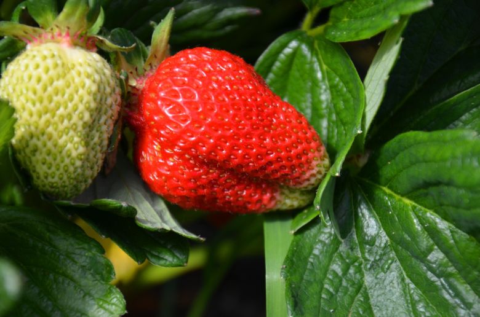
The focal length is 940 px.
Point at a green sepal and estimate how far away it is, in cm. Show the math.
Location: (160, 42)
Edges: (150, 69), (172, 8)
Apparent size = √((172 − 150)² + (69 − 8)²) = 65 px
Real size ≈ 1.5 cm
Distance = focal length × real size ÷ apparent size = 940 × 1.5 ÷ 65 = 21.7 cm
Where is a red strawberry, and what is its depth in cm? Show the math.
Location: (223, 138)
Edges: (140, 92), (314, 186)
Apparent size = √((314 − 140)² + (186 − 92)²) = 198 px
Real size ≈ 4.5 cm
Distance = focal length × real size ÷ apparent size = 940 × 4.5 ÷ 198 = 21.4 cm
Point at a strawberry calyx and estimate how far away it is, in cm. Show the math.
Location: (151, 54)
Edges: (128, 84), (173, 9)
Apparent size = √((173 − 128)² + (84 − 9)²) = 87 px
Real size ≈ 2.0 cm
Distance = focal length × real size ÷ apparent size = 940 × 2.0 ÷ 87 = 21.6 cm
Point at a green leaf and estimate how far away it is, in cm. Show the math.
Location: (318, 93)
Edges: (296, 31), (329, 198)
Apparent size = √((329 − 296)² + (198 − 31)²) = 170 px
Real size ≈ 4.1 cm
Distance = focal length × real size ÷ apparent size = 940 × 4.1 ÷ 170 = 22.7 cm
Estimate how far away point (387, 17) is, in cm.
19.8
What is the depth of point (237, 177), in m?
0.216
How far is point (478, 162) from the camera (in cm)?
18.8
